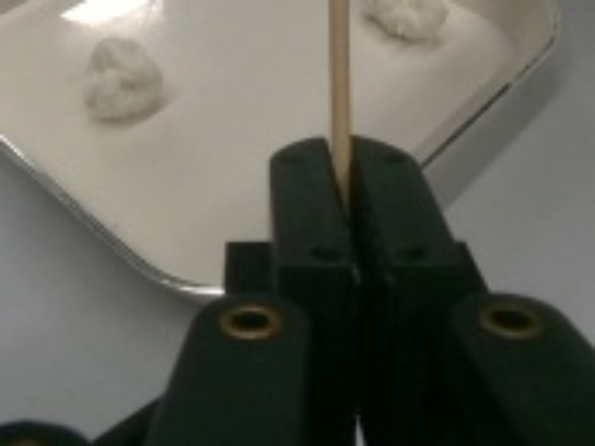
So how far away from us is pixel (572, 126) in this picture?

21.4 centimetres

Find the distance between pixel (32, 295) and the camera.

17.5 centimetres

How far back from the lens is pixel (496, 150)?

20.8 centimetres

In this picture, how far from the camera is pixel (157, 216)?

18.8 centimetres

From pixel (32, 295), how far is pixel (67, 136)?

4.9 centimetres

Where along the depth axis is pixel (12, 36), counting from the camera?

22.7 centimetres

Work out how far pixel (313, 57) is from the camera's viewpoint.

22.5 centimetres

